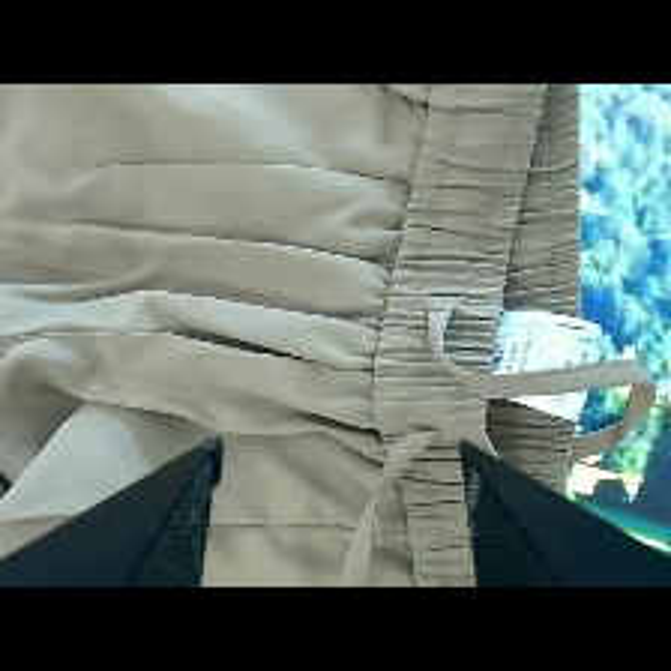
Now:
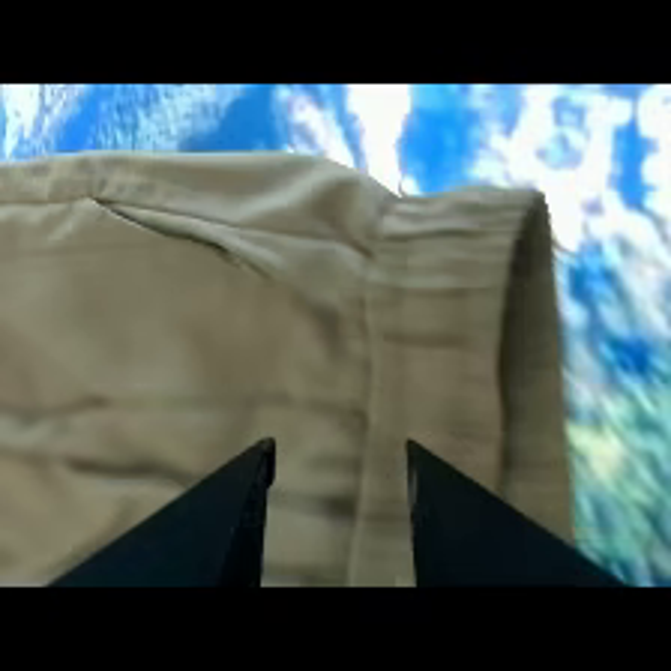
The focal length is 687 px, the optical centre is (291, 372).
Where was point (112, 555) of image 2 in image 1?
on the gripper
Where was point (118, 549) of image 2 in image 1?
on the gripper
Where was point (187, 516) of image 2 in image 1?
on the gripper
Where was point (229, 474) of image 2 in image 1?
on the gripper
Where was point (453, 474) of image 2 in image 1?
on the gripper
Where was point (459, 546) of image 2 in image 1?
on the gripper
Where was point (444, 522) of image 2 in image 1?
on the gripper
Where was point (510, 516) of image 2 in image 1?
on the gripper
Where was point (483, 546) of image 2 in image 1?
on the gripper
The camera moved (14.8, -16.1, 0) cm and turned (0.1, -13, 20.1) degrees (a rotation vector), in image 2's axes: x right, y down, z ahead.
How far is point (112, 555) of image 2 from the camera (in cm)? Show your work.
Match in image 1: it moves with the camera, so can't triangulate
Depth ≈ 11.1 cm
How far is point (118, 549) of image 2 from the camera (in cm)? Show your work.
Match in image 1: it moves with the camera, so can't triangulate
Depth ≈ 11.3 cm
